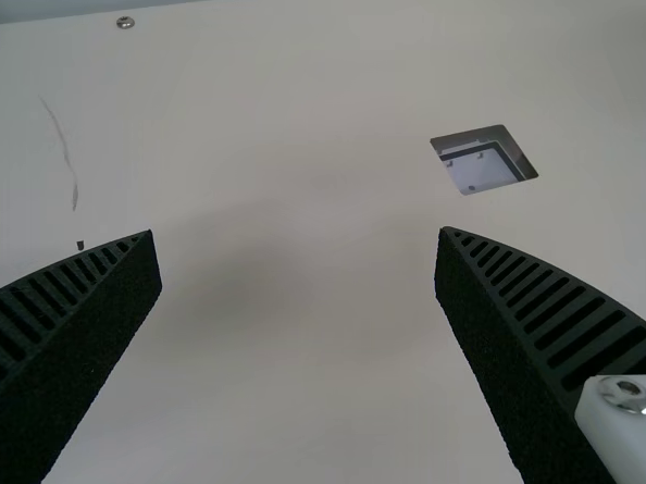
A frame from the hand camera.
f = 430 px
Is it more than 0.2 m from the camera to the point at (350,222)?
yes

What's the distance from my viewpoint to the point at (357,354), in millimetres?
218

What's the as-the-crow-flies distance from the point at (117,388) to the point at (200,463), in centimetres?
5.4

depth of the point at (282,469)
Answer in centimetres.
19.0

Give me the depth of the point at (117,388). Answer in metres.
0.202

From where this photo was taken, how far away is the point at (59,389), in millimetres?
85

